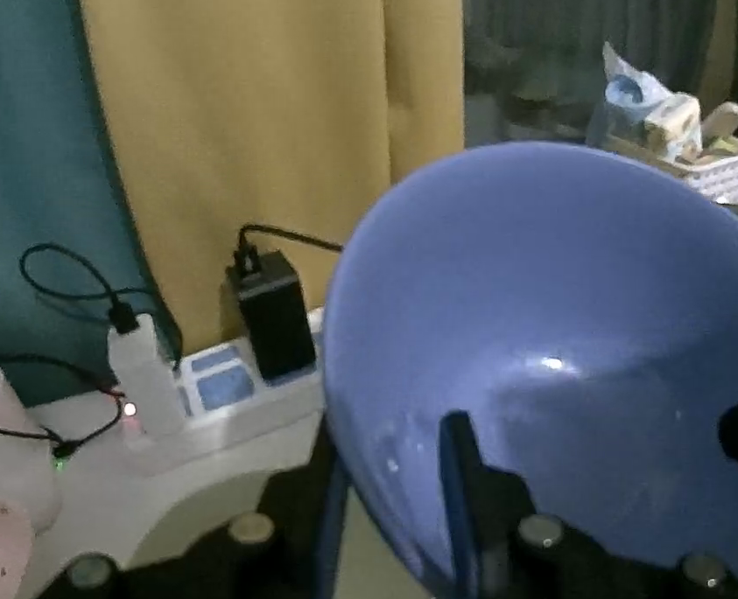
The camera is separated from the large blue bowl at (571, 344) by 8 inches.
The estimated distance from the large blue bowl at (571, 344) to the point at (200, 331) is 10 inches.
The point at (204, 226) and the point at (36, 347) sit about 6 inches from each other.
